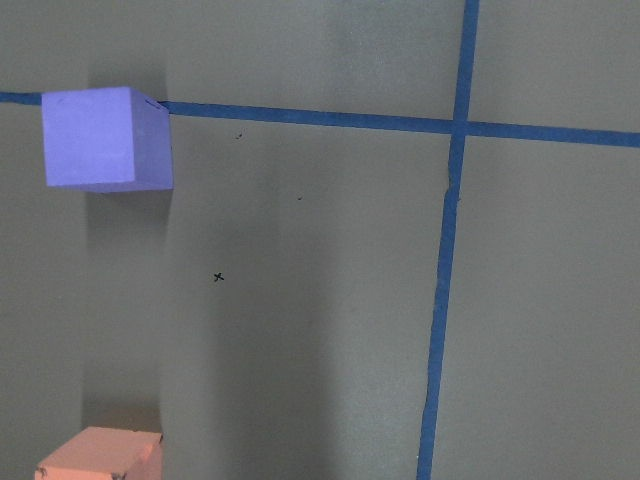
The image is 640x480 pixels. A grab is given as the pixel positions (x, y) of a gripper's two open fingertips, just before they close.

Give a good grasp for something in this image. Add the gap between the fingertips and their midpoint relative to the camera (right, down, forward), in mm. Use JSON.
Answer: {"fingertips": [[85, 201], [140, 85]], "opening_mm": 90, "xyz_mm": [-145, -66, 322]}

